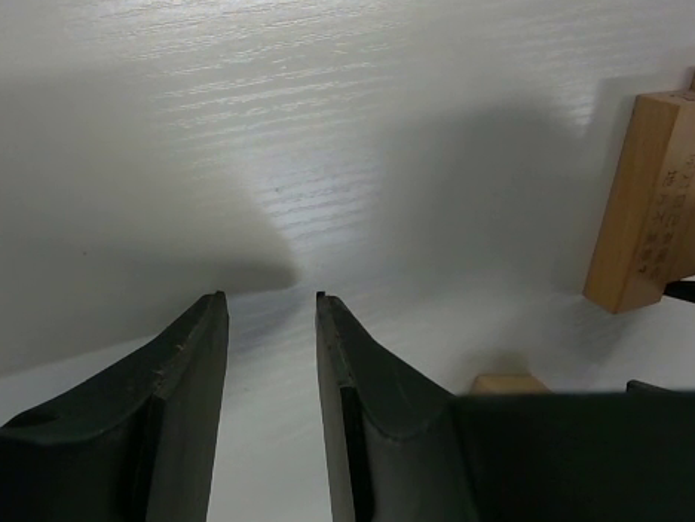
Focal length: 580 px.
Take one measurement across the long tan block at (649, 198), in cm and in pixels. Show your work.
Real size ≈ 2.9 cm
Edges: (612, 186), (691, 213)
Apparent size = sqrt((691 - 612)^2 + (213 - 186)^2) = 83 px
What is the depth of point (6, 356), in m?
0.134
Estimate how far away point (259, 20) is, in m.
0.125
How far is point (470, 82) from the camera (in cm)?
15.4
